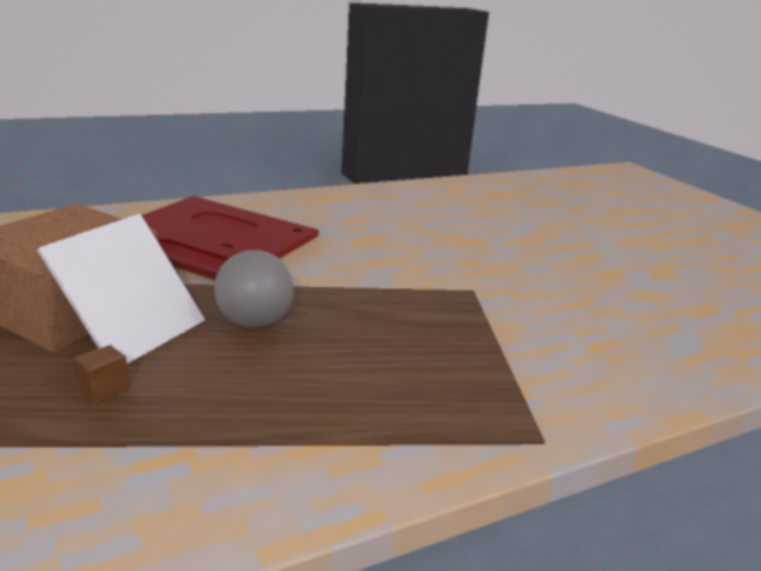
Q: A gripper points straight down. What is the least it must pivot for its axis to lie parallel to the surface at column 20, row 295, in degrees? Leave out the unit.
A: 0
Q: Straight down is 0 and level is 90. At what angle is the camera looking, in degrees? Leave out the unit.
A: 63
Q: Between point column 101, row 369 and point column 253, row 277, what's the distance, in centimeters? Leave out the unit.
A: 13.4
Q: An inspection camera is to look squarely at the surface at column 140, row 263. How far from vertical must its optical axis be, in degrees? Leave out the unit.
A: 49
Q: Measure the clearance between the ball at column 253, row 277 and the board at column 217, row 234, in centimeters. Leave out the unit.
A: 4.5
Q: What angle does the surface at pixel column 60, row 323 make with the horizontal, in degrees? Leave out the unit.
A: 90
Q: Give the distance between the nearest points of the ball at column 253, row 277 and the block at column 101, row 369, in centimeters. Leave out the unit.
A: 9.5
